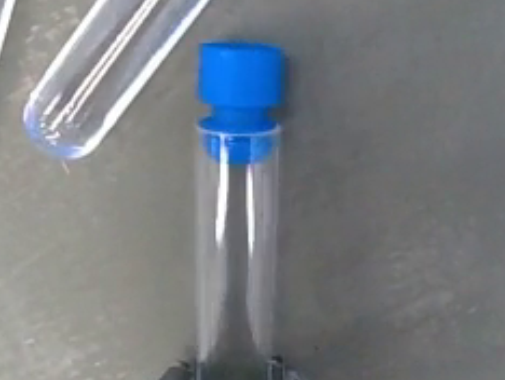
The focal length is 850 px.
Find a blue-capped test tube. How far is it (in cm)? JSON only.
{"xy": [242, 74], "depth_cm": 12.5}
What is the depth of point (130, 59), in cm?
13.2
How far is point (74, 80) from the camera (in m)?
0.133
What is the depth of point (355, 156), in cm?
13.7
